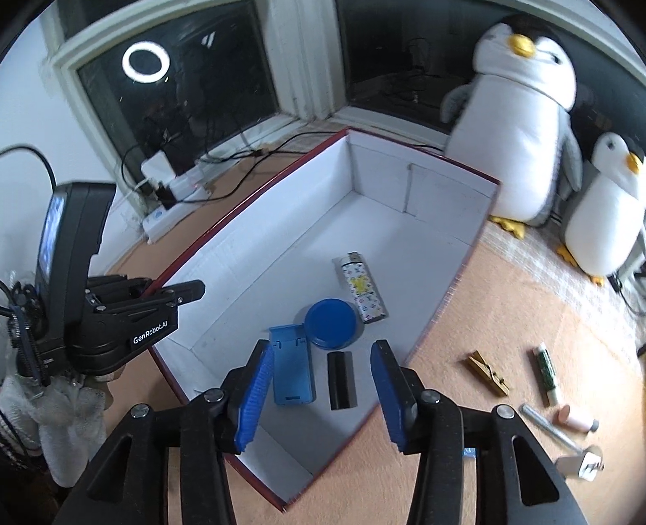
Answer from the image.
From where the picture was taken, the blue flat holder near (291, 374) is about 0.221 m away.
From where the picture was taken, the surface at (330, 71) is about 0.445 m away.
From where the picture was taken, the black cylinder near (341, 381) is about 0.204 m away.
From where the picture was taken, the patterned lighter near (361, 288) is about 0.258 m away.
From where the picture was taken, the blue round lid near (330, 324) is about 0.237 m away.
